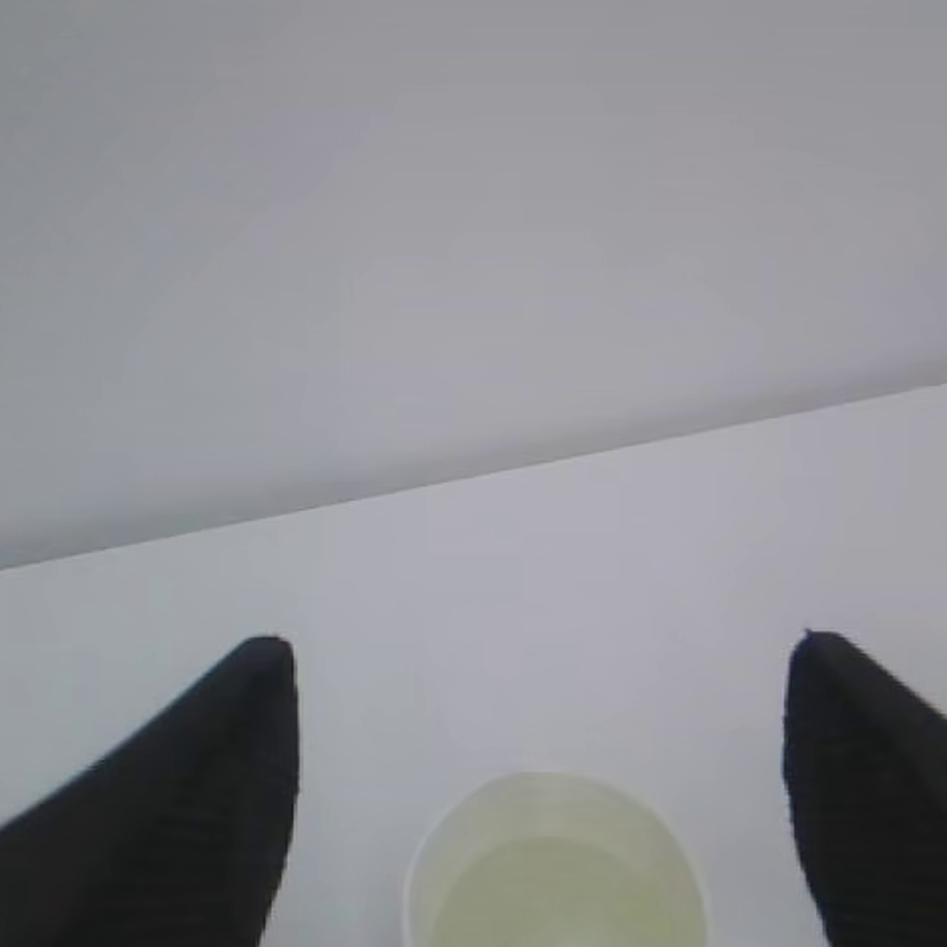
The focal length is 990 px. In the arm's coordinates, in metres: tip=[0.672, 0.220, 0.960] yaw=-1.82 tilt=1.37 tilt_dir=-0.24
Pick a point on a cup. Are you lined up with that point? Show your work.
Cup: pixel (557, 871)
Spot straight below the gripper: below the picture
Gap right in the picture ≈ 0.006 m
Gap up in the picture ≈ 0.077 m
Picture right, in the arm's axes = (cos(yaw), sin(yaw)) = (cos(-1.82), sin(-1.82)) = (-0.247, -0.969)
Picture up, in the arm's axes = (-sin(yaw), cos(yaw)) = (0.969, -0.247)
Move = gap right × picture right + gap up × picture up = 0.006 × (-0.247, -0.969) + 0.077 × (0.969, -0.247) = (0.073, -0.025) m
Target = tip + move = (0.672, 0.220) + (0.073, -0.025) = (0.745, 0.195) m
Distance to move = √(0.073² + (-0.025)²) = 0.077 m
Lined up (within 0.02 m)? 0.077 ≥ 0.02, so no
